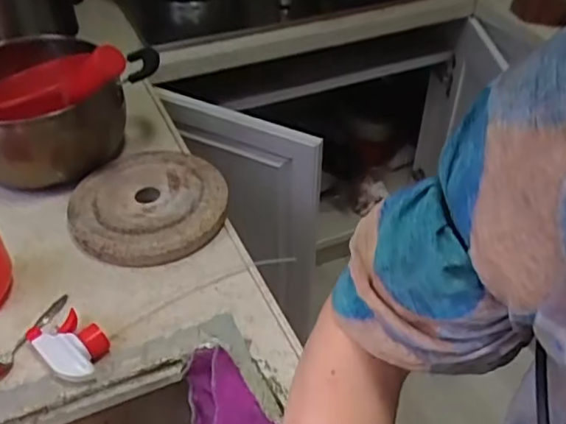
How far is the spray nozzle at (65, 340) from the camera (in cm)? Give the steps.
Endpoints: (34, 325), (81, 380)
Real span ≈ 7.6 cm
Apparent span = √((81 - 34)² + (380 - 325)²) = 72 px
Focal length ≈ 580 px
Depth = focal length × real span / apparent span = 580 × 7.6 / 72 = 61.2 cm
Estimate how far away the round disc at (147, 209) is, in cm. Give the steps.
Endpoints: (67, 206), (227, 206)
Real span ≈ 22.0 cm
Apparent span = 227 - 67 = 160 px
Depth = focal length × real span / apparent span = 580 × 22.0 / 160 = 79.8 cm
